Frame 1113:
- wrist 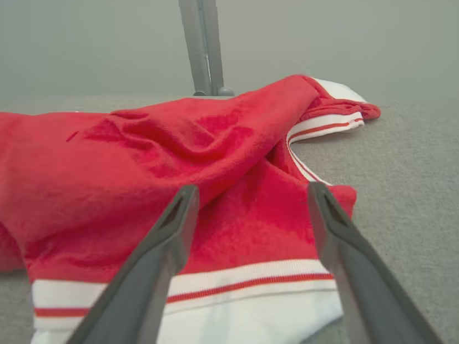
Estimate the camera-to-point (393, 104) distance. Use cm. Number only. 30.8
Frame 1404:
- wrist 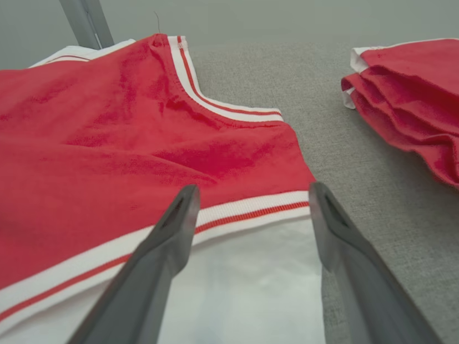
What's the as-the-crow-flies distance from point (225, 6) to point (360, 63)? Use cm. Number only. 50.0
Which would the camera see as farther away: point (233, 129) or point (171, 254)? point (233, 129)
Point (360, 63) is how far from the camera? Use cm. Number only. 19.8
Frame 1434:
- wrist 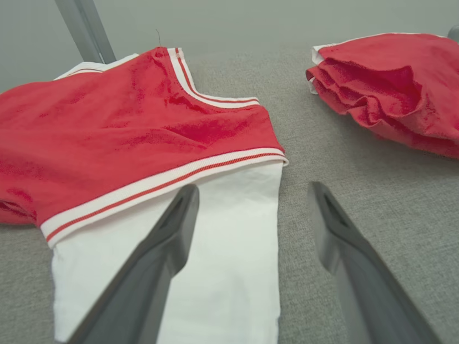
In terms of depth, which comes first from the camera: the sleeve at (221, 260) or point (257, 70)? sleeve at (221, 260)
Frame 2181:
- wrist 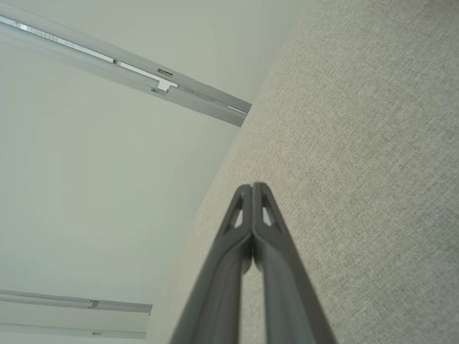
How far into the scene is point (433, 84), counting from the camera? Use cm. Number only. 15.2
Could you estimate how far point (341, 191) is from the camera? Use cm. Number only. 19.3
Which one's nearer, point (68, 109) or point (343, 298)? point (343, 298)
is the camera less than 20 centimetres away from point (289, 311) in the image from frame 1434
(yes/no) yes
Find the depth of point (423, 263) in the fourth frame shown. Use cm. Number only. 13.2
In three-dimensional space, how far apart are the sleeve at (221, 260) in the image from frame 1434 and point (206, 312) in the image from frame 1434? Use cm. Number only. 2.8
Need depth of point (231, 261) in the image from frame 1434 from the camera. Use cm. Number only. 15.5
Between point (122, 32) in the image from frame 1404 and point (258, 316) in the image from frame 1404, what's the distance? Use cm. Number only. 66.8
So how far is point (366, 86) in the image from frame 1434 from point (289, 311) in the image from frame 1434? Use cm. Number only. 15.8
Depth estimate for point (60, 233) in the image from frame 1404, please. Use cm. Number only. 13.0
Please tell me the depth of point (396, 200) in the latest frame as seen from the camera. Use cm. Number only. 15.2
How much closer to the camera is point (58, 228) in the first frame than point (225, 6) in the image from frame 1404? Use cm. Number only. 47.2
